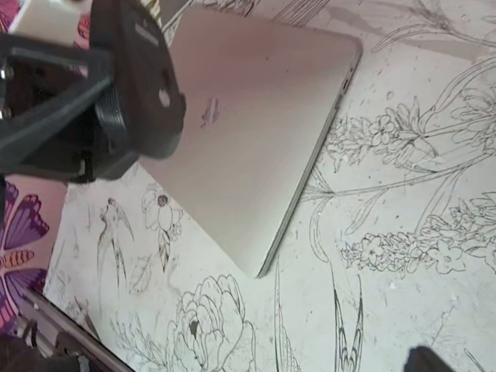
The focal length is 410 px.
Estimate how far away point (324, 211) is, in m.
0.344
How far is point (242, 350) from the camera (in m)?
0.371
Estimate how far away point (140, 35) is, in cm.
22.9
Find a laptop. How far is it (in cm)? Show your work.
Position in the image: (264, 75)
Opposite edges: (195, 220), (276, 24)
Size in the image = √((276 - 195)² + (220 - 24)²) = 212 px
Real size ≈ 21.3 cm
Depth = focal length × real size / size in the image = 410 × 21.3 / 212 = 41.2 cm
